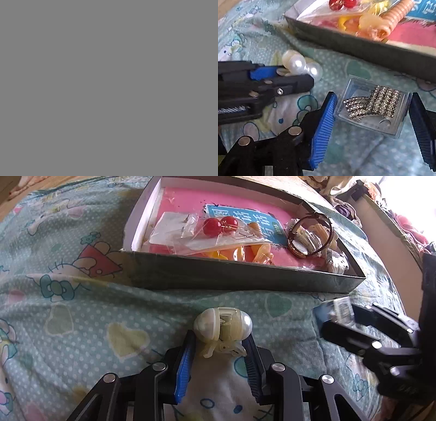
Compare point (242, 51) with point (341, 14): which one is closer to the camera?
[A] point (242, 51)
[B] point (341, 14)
B
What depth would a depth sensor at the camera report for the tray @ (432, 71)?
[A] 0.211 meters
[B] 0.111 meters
B
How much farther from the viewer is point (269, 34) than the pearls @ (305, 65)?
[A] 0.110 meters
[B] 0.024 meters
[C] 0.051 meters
A
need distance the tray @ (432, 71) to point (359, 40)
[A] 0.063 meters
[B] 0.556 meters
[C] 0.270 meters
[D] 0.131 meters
A
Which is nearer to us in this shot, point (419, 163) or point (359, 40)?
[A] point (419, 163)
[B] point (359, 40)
A
